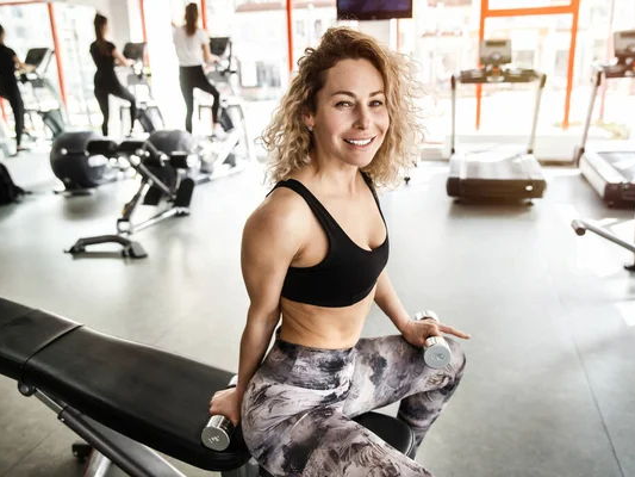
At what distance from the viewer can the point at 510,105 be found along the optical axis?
25.2 ft

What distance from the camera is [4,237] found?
4.20 meters

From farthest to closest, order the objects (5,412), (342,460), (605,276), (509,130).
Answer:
(509,130) → (605,276) → (5,412) → (342,460)

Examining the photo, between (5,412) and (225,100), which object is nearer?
(5,412)

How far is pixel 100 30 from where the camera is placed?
5.74 m

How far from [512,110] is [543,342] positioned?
607cm

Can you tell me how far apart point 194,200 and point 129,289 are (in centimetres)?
206

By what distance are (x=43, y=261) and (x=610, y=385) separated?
3406 mm

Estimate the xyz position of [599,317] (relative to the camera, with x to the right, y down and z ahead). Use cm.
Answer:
(136, 38, 263)

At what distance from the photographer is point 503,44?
5.49 metres

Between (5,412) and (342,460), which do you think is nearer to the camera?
(342,460)

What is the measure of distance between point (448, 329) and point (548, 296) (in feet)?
5.80

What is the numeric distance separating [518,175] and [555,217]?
62 cm

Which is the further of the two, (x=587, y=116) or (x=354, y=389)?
(x=587, y=116)

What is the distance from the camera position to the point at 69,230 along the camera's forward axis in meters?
4.37

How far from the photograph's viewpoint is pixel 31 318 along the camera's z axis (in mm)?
1587

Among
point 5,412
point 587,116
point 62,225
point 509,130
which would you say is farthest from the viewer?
point 509,130

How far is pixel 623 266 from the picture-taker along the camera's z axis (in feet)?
10.6

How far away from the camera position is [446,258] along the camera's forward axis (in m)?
3.47

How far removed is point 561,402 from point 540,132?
5.38 m

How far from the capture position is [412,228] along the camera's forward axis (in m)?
4.09

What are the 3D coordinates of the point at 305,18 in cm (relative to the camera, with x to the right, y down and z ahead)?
(-16, -296, 734)

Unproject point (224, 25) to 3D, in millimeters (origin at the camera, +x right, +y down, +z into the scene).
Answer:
(-1380, -3160, 8084)
